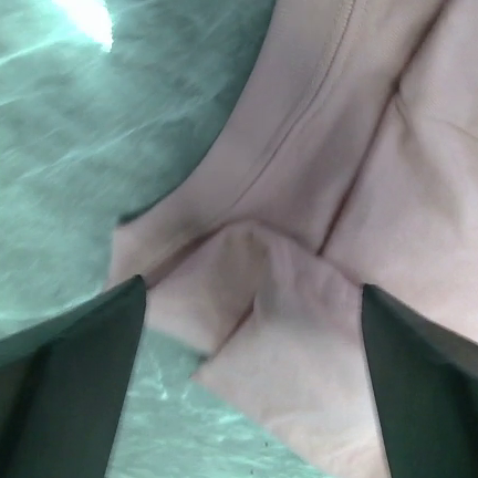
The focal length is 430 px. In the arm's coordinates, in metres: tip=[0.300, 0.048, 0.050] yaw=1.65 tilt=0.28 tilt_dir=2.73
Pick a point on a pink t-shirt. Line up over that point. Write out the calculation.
Pink t-shirt: at (419, 145)
Going straight down, the gripper lands at: (243, 224)
Error right in the picture ~ 0.067 m
Error up in the picture ~ 0.035 m
Picture right, in the arm's axes = (cos(yaw), sin(yaw)) = (cos(1.65), sin(1.65)) = (-0.079, 0.997)
Picture up, in the arm's axes = (-sin(yaw), cos(yaw)) = (-0.997, -0.079)
Move = error right * picture right + error up * picture up = 0.067 * (-0.079, 0.997) + 0.035 * (-0.997, -0.079) = (-0.040, 0.064) m
New position = tip + move = (0.300, 0.048) + (-0.040, 0.064) = (0.260, 0.112) m
Length of the move = sqrt((-0.040)**2 + 0.064**2) = 0.075 m
Lined up already (within 0.02 m)? 0.075 >= 0.02, so no
